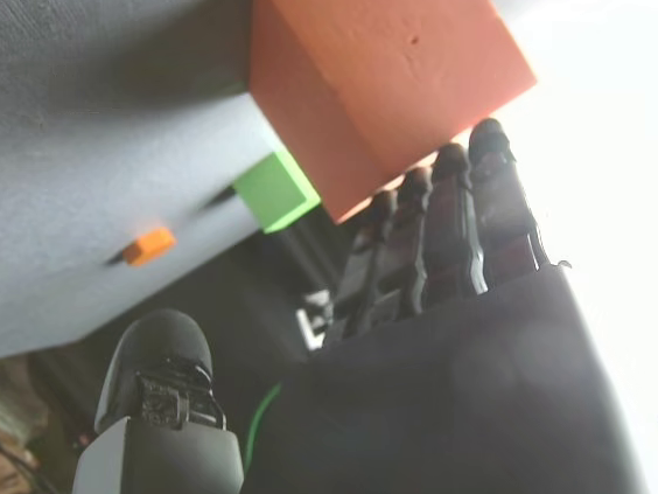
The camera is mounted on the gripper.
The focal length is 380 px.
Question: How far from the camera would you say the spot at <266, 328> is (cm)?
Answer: Somewhere near 86.8 cm.

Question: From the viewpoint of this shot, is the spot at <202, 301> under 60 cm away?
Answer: no

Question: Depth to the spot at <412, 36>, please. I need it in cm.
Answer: Roughly 16.8 cm from the viewpoint.

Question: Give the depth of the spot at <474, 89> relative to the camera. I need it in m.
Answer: I'd estimate 0.166 m.

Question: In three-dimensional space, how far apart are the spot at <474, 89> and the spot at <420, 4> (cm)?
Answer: That's roughly 4.3 cm.

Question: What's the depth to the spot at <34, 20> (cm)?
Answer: Maybe 13.6 cm.

